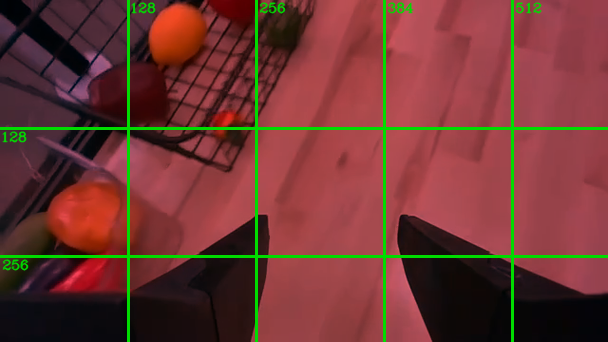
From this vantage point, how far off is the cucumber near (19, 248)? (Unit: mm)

283

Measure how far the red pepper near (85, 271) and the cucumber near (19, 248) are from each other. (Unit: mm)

83

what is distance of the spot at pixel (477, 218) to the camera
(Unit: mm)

283

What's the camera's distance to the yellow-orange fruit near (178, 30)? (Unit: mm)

354

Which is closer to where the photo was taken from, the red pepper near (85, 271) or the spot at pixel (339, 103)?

red pepper near (85, 271)

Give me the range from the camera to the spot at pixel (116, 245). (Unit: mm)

276

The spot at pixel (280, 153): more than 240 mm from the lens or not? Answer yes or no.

Yes

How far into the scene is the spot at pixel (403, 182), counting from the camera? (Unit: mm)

304

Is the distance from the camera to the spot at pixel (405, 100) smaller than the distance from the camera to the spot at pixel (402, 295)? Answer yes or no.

No

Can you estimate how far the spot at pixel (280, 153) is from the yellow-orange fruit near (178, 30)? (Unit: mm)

189

